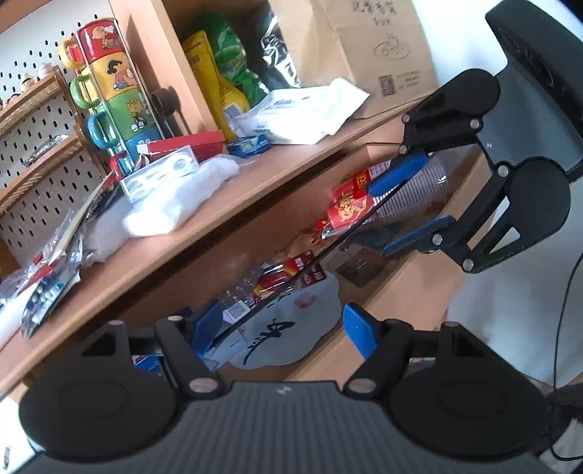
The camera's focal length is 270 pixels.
1. please estimate depth for the spot at pixel 236,111
Use millimeters. Say it as you would aloud.
Four hundred seventeen millimetres.
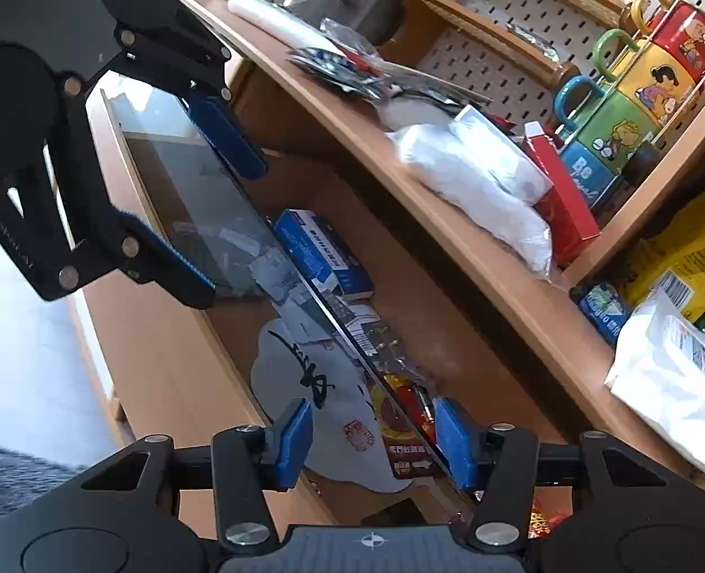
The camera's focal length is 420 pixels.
2. please estimate depth for the spot at pixel 669,218
Use millimeters. Say it as you would aloud.
Three hundred fifty-four millimetres.
